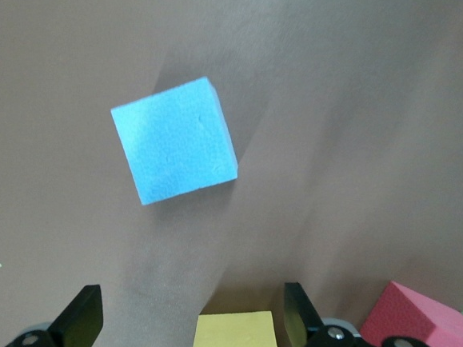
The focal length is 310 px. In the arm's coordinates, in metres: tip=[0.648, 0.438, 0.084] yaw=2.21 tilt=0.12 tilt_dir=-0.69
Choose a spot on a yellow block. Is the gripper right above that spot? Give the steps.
Yellow block: pixel (229, 339)
Spot straight below the gripper: (211, 236)
Error right in the picture ~ 0.015 m
Error up in the picture ~ -0.066 m
Picture right, in the arm's axes = (cos(yaw), sin(yaw)) = (cos(2.21), sin(2.21)) = (-0.597, 0.803)
Picture up, in the arm's axes = (-sin(yaw), cos(yaw)) = (-0.803, -0.597)
Move = error right * picture right + error up * picture up = 0.015 * (-0.597, 0.803) + (-0.066) * (-0.803, -0.597) = (0.044, 0.051) m
Target = tip + move = (0.648, 0.438) + (0.044, 0.051) = (0.692, 0.489) m
Length of the move = sqrt(0.044**2 + 0.051**2) = 0.067 m
Lined up (within 0.02 m)? 0.067 >= 0.02, so no
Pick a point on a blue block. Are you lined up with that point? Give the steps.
Blue block: pixel (173, 134)
Spot straight below the gripper: (211, 236)
Error right in the picture ~ -0.013 m
Error up in the picture ~ 0.081 m
Picture right, in the arm's axes = (cos(yaw), sin(yaw)) = (cos(2.21), sin(2.21)) = (-0.597, 0.803)
Picture up, in the arm's axes = (-sin(yaw), cos(yaw)) = (-0.803, -0.597)
Move = error right * picture right + error up * picture up = -0.013 * (-0.597, 0.803) + 0.081 * (-0.803, -0.597) = (-0.057, -0.059) m
Target = tip + move = (0.648, 0.438) + (-0.057, -0.059) = (0.591, 0.379) m
Length of the move = sqrt((-0.057)**2 + (-0.059)**2) = 0.082 m
Lined up (within 0.02 m)? 0.082 >= 0.02, so no
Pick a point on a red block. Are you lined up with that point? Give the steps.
Red block: pixel (402, 313)
Spot straight below the gripper: (211, 236)
Error right in the picture ~ 0.133 m
Error up in the picture ~ -0.042 m
Picture right, in the arm's axes = (cos(yaw), sin(yaw)) = (cos(2.21), sin(2.21)) = (-0.597, 0.803)
Picture up, in the arm's axes = (-sin(yaw), cos(yaw)) = (-0.803, -0.597)
Move = error right * picture right + error up * picture up = 0.133 * (-0.597, 0.803) + (-0.042) * (-0.803, -0.597) = (-0.046, 0.132) m
Target = tip + move = (0.648, 0.438) + (-0.046, 0.132) = (0.602, 0.570) m
Length of the move = sqrt((-0.046)**2 + 0.132**2) = 0.140 m
Lined up (within 0.02 m)? 0.140 >= 0.02, so no
